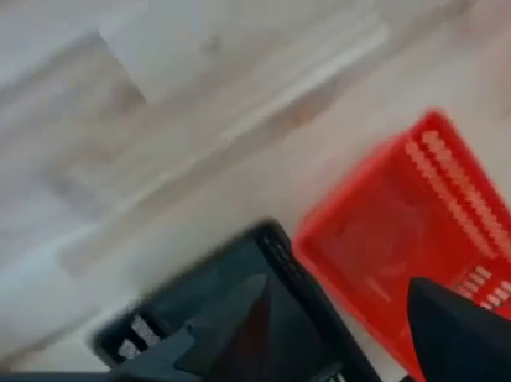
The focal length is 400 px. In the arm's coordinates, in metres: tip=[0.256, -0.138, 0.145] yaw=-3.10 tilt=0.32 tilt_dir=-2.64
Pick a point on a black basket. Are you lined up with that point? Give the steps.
Black basket: at (304, 340)
Where the gripper would land: (255, 206)
Offset right in the image ≈ 0.029 m
Offset up in the image ≈ -0.093 m
Image right, in the arm's axes = (cos(yaw), sin(yaw)) = (cos(-3.10), sin(-3.10)) = (-0.999, -0.042)
Image up, in the arm's axes = (-sin(yaw), cos(yaw)) = (0.042, -0.999)
Move = offset right × image right + offset up × image up = 0.029 × (-0.999, -0.042) + (-0.093) × (0.042, -0.999) = (-0.033, 0.092) m
Target = tip + move = (0.256, -0.138) + (-0.033, 0.092) = (0.223, -0.046) m
Distance to move = √((-0.033)² + 0.092²) = 0.098 m
Lined up (within 0.02 m)? 0.098 ≥ 0.02, so no
